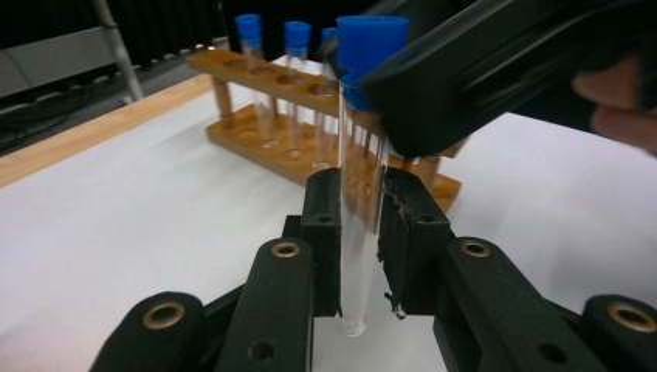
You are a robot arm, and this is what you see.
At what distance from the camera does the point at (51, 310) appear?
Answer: About 20.5 centimeters.
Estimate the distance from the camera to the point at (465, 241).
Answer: About 7.4 centimeters.
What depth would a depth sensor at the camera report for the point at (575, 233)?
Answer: About 25.3 centimeters.
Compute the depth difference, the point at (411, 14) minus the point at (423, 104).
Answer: About 3.0 centimeters.
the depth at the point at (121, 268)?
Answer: About 22.8 centimeters.
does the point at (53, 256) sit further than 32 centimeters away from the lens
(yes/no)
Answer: No.
